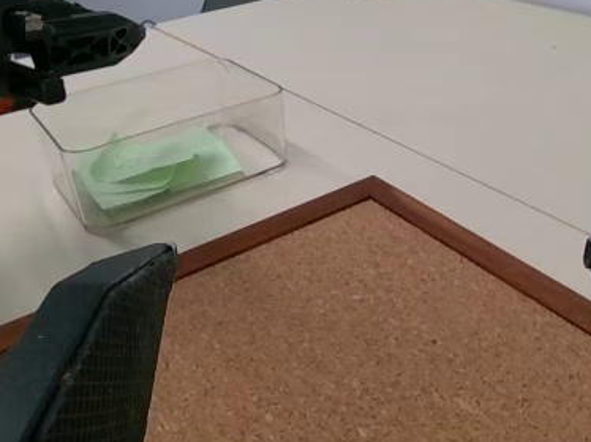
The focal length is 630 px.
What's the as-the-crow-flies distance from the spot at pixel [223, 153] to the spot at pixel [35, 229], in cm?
12.6 cm.
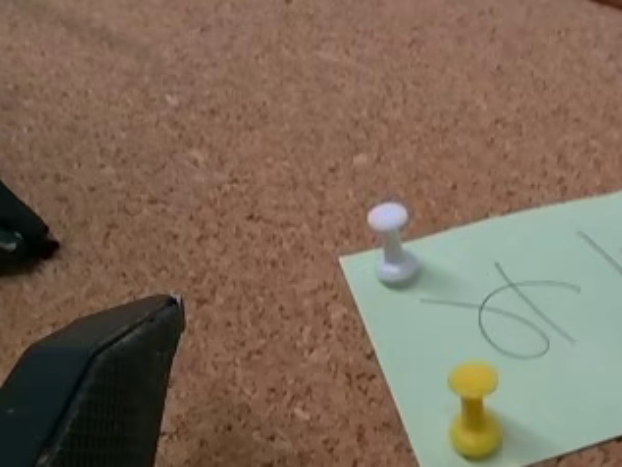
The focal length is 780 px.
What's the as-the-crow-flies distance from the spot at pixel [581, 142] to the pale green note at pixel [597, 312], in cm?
5.0 cm.
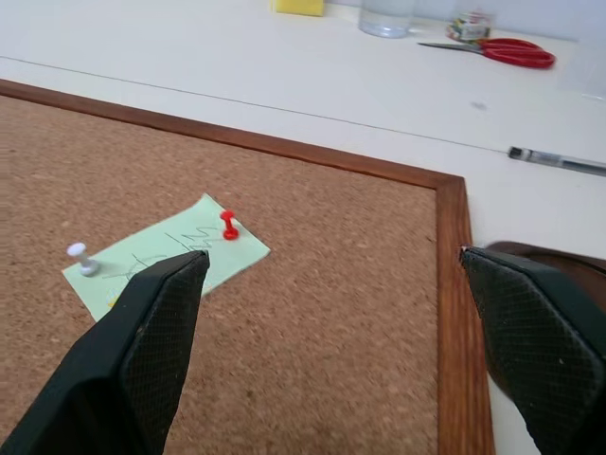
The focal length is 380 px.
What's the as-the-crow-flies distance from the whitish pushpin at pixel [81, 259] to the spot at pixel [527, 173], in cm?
28.8 cm.
